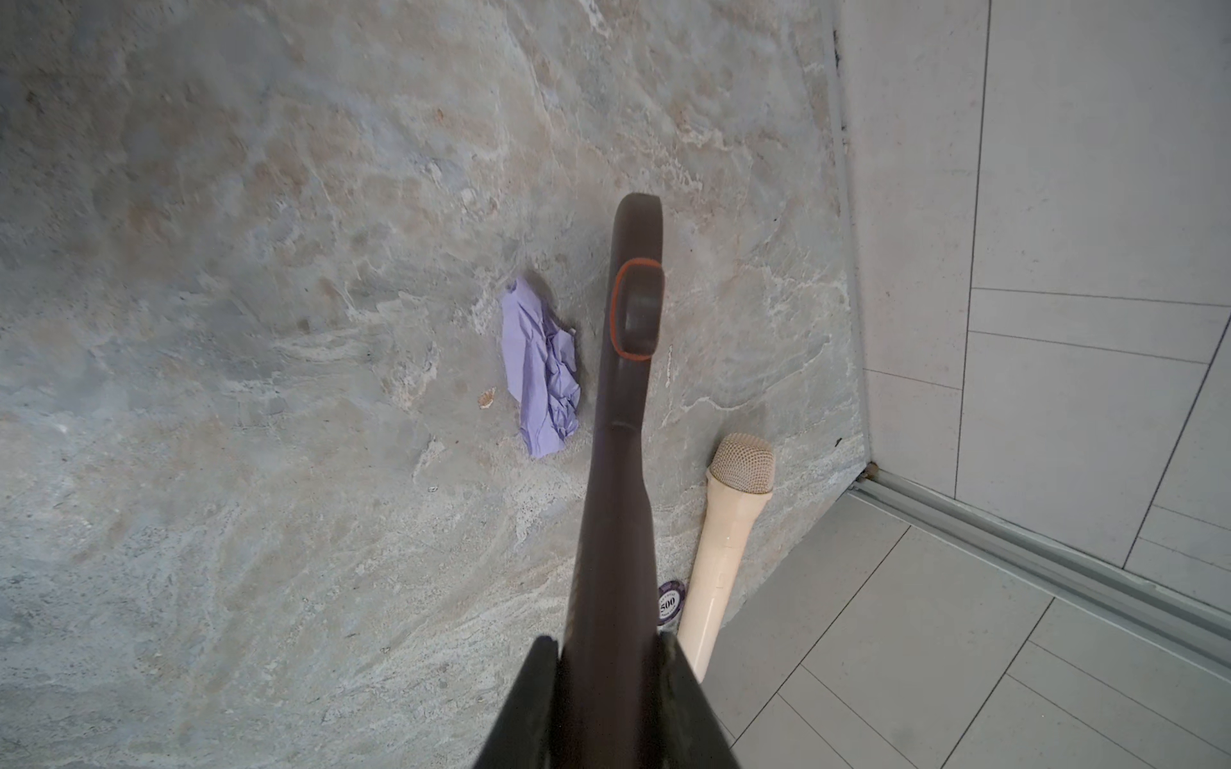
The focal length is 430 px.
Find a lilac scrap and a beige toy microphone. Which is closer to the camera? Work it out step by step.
Lilac scrap: at (542, 366), depth ~ 22.6 cm
Beige toy microphone: at (725, 532), depth ~ 33.4 cm
Comparison: 22.6 < 33.4
Closer: lilac scrap
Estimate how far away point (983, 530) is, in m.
0.443
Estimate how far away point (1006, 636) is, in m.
0.397
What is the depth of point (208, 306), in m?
0.167
